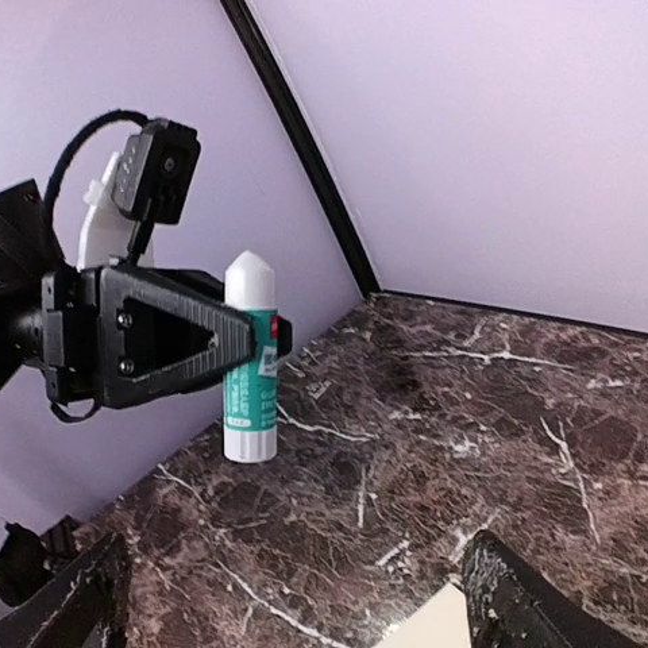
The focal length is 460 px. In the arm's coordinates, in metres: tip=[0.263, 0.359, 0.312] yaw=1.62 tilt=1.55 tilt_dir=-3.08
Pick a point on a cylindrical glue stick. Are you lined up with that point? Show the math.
Cylindrical glue stick: at (249, 280)
Going straight down, the gripper lands: below the picture
Error right in the picture: about -0.010 m
Error up in the picture: about 0.115 m
Picture right, in the arm's axes = (cos(yaw), sin(yaw)) = (cos(1.62), sin(1.62)) = (-0.049, 0.999)
Picture up, in the arm's axes = (-sin(yaw), cos(yaw)) = (-0.999, -0.049)
Move = error right * picture right + error up * picture up = -0.010 * (-0.049, 0.999) + 0.115 * (-0.999, -0.049) = (-0.114, -0.016) m
Goal = tip + move = (0.263, 0.359) + (-0.114, -0.016) = (0.149, 0.343) m
Length of the move = sqrt((-0.114)^2 + (-0.016)^2) = 0.115 m
Lined up (within 0.02 m)? 0.115 >= 0.02, so no
